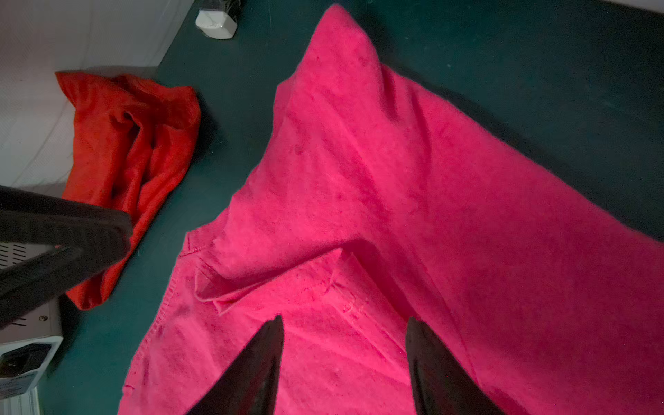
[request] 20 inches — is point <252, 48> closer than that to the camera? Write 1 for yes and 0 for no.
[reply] 1
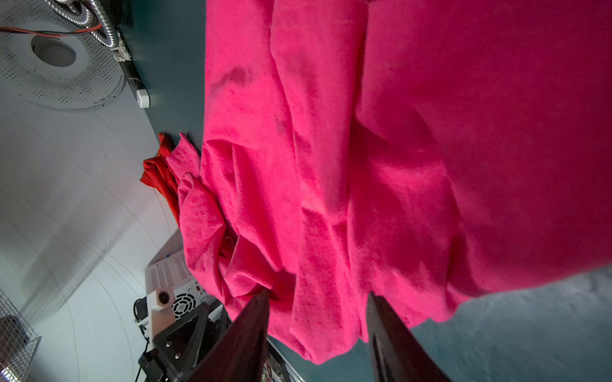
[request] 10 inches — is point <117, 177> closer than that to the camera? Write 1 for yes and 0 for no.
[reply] 0
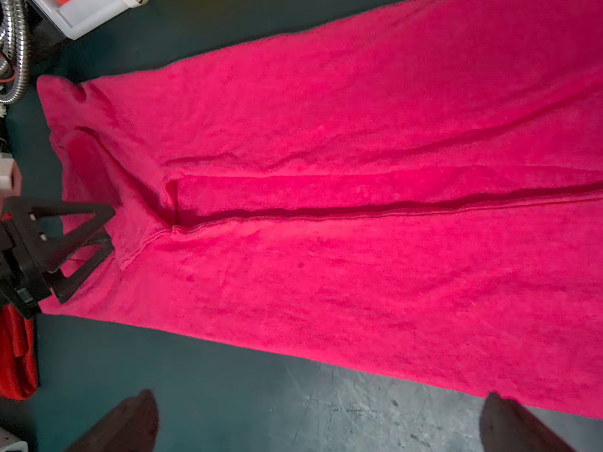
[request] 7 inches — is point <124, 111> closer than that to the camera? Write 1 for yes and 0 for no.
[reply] 0
